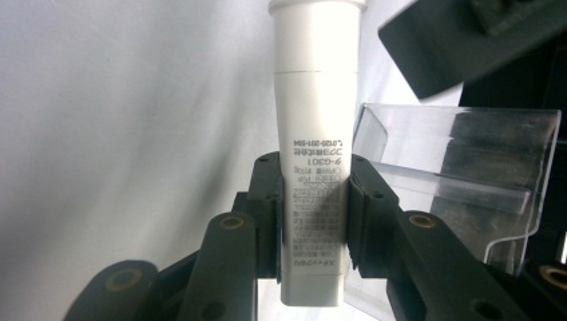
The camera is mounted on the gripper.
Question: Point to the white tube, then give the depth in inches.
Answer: x=314, y=166, 3.3 in

